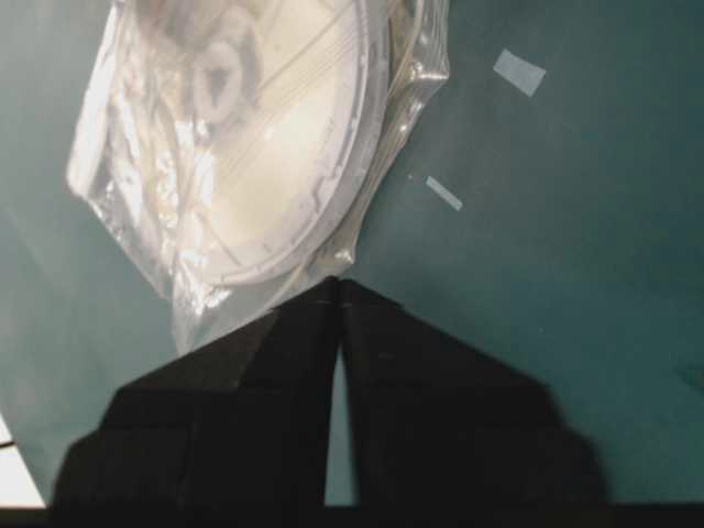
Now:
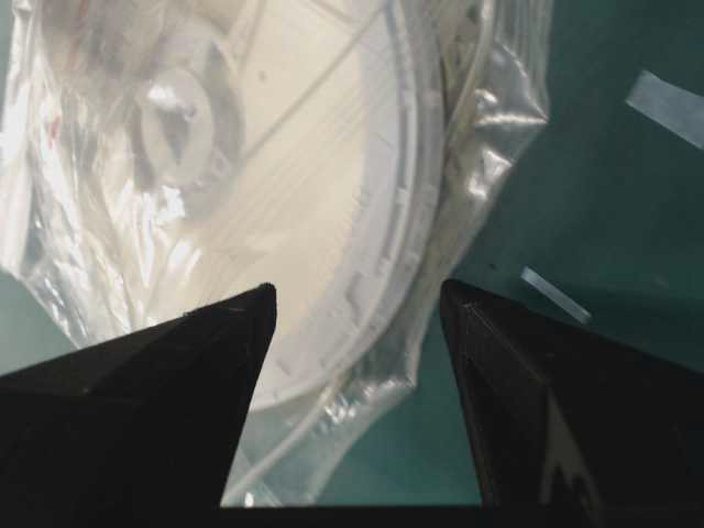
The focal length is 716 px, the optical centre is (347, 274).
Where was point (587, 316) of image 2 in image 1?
[460, 205]
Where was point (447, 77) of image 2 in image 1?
[393, 52]
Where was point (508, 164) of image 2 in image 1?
[423, 107]
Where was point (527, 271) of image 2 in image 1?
[430, 179]
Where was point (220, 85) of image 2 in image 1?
[250, 52]
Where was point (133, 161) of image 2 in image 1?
[184, 105]
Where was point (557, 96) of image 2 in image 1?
[454, 62]
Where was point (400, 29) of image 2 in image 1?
[365, 15]
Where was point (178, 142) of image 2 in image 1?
[216, 92]
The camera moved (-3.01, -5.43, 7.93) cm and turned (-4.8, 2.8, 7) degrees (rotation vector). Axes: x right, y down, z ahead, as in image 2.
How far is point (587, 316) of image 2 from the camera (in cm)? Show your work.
Same point in image 1: (460, 205)
Lens distortion: small
Corrected for the turn = (460, 205) rotated by (4.8, -2.8, -7) degrees = (413, 133)
Parallax in y = 133 − 316 = -183 px
Pixels from centre = 133 − 274 = -141 px
Depth = (focal length × move down − pixels from centre × move ahead) ÷ parallax = (716 × (-5.43) − (-141) × 7.93) ÷ (-183) = (-3887.88 − (-1118.13)) ÷ (-183) = -2769.75 ÷ (-183) = 15.1 cm
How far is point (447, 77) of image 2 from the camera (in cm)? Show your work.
Same point in image 1: (393, 52)
Lens distortion: small
Corrected for the turn = (393, 52) rotated by (4.8, -2.8, -7) degrees = (327, -17)
Parallax in x = 327 − 447 = -120 px
Pixels from centre = 327 − 347 = -20 px
Depth = (focal length × move right − pixels from centre × move ahead) ÷ parallax = (716 × (-3.01) − (-20) × 7.93) ÷ (-120) = (-2155.16 − (-158.6)) ÷ (-120) = -1996.56 ÷ (-120) = 16.6 cm
